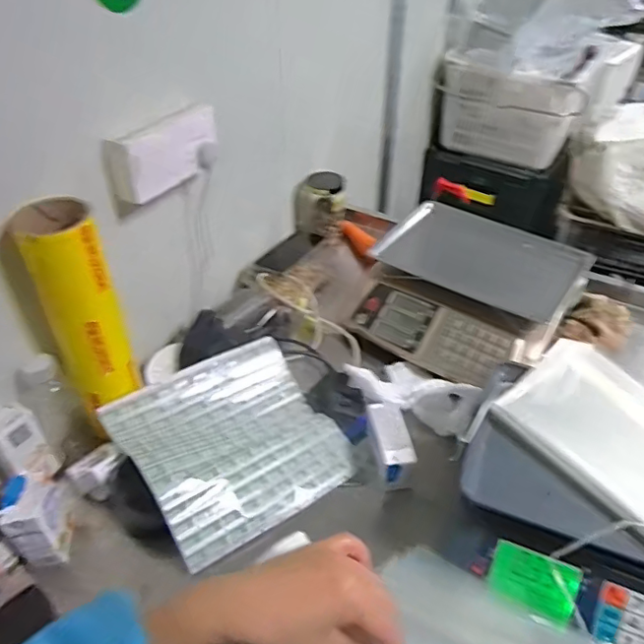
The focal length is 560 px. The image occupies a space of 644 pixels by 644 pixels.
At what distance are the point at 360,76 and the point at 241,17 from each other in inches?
18.35

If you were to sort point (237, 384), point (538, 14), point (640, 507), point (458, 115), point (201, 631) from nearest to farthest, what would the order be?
point (201, 631)
point (640, 507)
point (237, 384)
point (538, 14)
point (458, 115)

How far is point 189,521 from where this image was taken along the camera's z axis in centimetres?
67.7

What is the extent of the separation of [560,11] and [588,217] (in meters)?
0.574

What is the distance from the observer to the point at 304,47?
1.033 meters

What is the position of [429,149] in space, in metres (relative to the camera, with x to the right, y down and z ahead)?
(0.358, -0.574, 1.851)

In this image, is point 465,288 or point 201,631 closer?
point 201,631

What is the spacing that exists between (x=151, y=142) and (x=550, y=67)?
50.31 inches

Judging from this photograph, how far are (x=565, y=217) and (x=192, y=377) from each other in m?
1.391

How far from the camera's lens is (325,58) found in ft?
3.675

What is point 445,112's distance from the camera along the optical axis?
1.752 meters

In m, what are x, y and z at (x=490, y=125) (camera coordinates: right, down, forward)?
(0.515, -0.600, 1.702)

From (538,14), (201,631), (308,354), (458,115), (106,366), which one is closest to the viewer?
(201,631)

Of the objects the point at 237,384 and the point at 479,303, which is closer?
the point at 237,384

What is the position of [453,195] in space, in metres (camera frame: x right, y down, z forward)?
(0.406, -0.391, 1.724)

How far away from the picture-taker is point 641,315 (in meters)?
1.091

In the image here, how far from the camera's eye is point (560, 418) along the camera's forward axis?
697 mm

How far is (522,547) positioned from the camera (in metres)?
0.628

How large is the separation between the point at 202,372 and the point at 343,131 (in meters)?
0.745

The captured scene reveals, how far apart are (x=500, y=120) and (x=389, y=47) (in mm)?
499

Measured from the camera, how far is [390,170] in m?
1.672

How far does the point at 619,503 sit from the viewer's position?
0.598 m

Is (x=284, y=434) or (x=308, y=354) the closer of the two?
(x=284, y=434)
